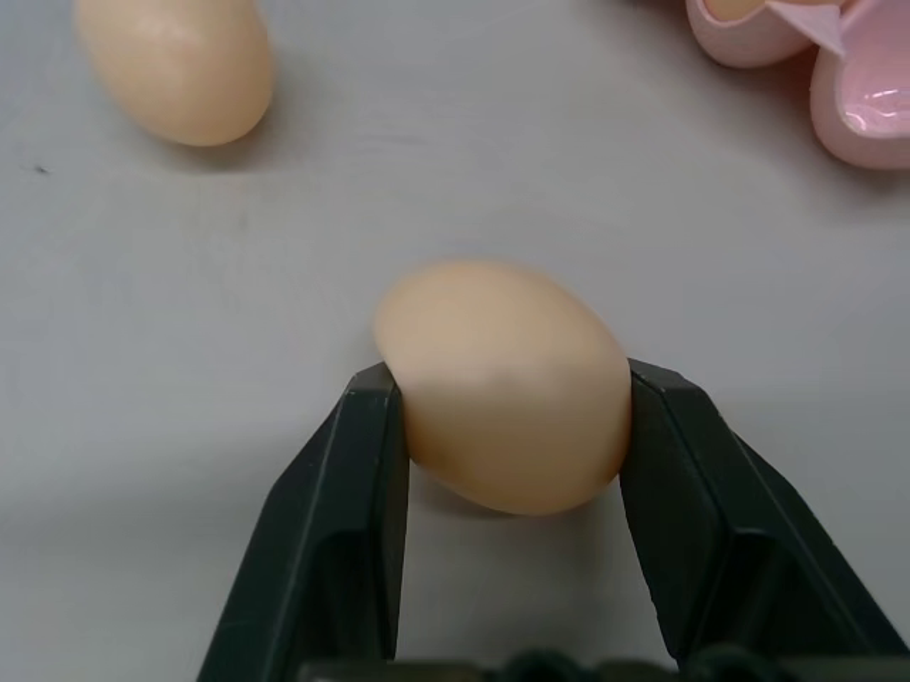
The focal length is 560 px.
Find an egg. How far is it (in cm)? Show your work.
Position in the image: (505, 385)
Endpoints: (406, 416), (622, 349)
Span in the image = √((622 - 406)² + (416 - 349)²) = 226 px
Actual span ≈ 3.5 cm
Distance from the camera = focal length · actual span / span in the image = 560 · 3.5 / 226 = 8.7 cm
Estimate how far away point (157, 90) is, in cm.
11.3
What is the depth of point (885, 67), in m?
0.143
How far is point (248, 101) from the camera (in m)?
0.122
